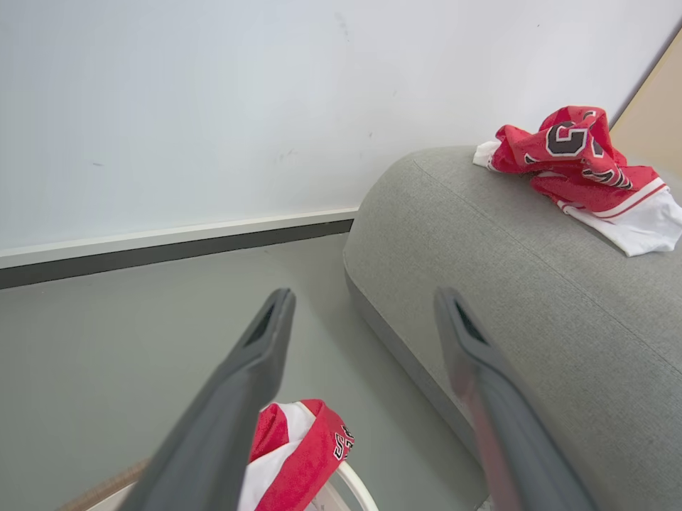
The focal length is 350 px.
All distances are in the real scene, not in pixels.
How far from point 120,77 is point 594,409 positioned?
662 mm

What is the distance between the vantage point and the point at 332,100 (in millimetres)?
634

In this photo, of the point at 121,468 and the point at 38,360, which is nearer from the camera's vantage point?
the point at 121,468

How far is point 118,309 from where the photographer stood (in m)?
0.551

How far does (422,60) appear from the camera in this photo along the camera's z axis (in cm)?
68.3

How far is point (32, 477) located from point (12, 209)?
1.119 feet

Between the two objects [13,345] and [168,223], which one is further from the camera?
[168,223]

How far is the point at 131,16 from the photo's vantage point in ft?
1.373

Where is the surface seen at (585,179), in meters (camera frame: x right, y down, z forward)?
(0.278, -0.086, 0.380)

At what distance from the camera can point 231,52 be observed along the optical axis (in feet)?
1.642

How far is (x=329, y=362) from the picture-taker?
581 millimetres

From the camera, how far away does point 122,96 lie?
46.2cm

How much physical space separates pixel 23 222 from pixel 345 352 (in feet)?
1.691

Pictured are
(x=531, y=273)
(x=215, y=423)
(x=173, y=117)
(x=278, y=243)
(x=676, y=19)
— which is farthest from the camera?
(x=676, y=19)

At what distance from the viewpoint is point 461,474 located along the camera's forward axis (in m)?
0.486

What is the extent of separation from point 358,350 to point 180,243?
38.0cm

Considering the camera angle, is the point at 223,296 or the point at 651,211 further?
the point at 223,296

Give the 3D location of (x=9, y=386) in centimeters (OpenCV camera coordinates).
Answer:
(-41.6, 16.4, 42.3)

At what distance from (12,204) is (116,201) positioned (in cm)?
12.3

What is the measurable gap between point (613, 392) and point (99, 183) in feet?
2.248

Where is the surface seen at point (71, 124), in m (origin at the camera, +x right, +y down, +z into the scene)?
(-0.345, -0.168, 0.451)

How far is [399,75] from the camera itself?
0.677 metres

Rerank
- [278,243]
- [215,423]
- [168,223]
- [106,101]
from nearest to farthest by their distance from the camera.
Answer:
[215,423]
[106,101]
[168,223]
[278,243]
